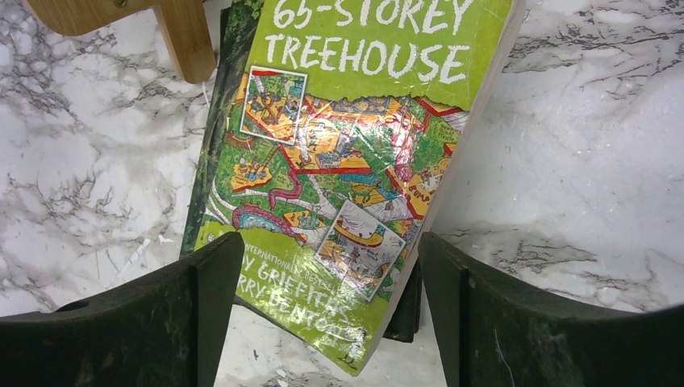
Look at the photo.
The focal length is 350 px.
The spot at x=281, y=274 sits 20.0cm from the camera.
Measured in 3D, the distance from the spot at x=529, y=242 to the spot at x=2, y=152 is 53.6cm.
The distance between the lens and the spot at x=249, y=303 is 21.0cm.
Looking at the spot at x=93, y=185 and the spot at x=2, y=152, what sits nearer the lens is the spot at x=93, y=185.
